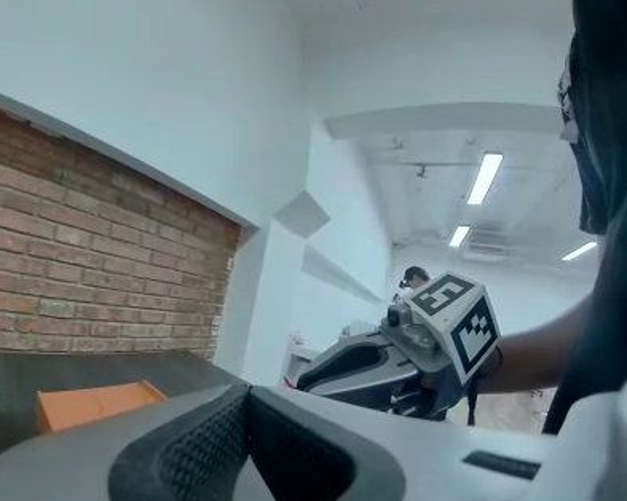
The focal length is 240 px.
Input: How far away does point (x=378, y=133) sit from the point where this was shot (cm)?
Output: Roughly 146.5 cm
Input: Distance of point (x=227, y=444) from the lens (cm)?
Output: Roughly 7.1 cm
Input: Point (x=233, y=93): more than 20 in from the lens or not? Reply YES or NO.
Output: YES
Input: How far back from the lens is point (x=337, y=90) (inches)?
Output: Roughly 55.4 in
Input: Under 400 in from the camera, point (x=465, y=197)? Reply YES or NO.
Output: YES
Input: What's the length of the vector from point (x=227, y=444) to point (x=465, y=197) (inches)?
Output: Roughly 189.4 in
